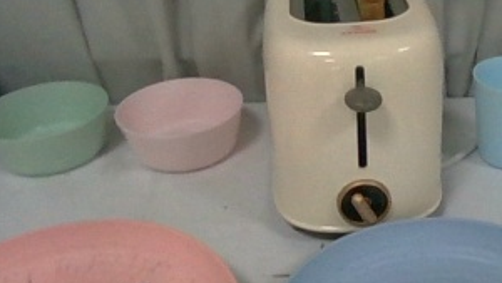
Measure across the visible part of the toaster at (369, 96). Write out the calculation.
Real size ~ 12.7 cm
Opposite edges: (266, 96), (442, 96)
Size in the image = 442 - 266 = 176 px
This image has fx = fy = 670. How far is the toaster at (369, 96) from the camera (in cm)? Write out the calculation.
Depth = focal length * real size / size in the image = 670 * 12.7 / 176 = 48.3 cm
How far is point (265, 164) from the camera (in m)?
0.63
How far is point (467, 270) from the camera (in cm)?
48.3
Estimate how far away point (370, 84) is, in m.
0.45
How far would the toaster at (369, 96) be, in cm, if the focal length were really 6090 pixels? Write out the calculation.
Depth = focal length * real size / size in the image = 6090 * 12.7 / 176 = 439.4 cm
